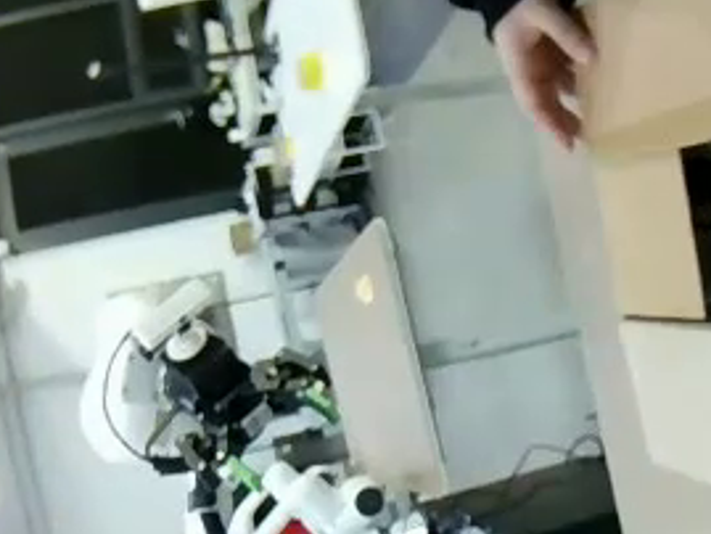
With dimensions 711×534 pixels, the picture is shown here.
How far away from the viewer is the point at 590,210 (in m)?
1.009

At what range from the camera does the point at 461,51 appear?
3553 mm

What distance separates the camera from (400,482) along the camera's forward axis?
212.7cm

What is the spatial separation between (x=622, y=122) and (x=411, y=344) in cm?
124.5

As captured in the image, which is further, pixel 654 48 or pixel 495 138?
pixel 495 138

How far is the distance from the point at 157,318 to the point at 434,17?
3173 millimetres

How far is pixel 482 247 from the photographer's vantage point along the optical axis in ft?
11.818

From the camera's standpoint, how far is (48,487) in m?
5.035

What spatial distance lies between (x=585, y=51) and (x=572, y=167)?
35.8 cm

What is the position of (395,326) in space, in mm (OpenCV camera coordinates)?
(78, 119, 1932)

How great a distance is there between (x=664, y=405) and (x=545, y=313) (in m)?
2.481

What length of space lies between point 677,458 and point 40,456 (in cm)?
487.2

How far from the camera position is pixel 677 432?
69.0cm

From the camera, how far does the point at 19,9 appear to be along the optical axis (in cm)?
546.9

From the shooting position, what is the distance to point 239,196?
18.478 ft

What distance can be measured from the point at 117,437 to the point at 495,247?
8.845 ft

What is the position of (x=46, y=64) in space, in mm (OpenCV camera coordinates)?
(-1901, -1241, 5594)

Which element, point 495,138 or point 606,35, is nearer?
point 606,35

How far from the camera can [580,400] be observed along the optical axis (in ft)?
10.142

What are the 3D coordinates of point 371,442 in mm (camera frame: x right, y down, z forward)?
(34, 421, 2287)

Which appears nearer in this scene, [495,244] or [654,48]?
[654,48]
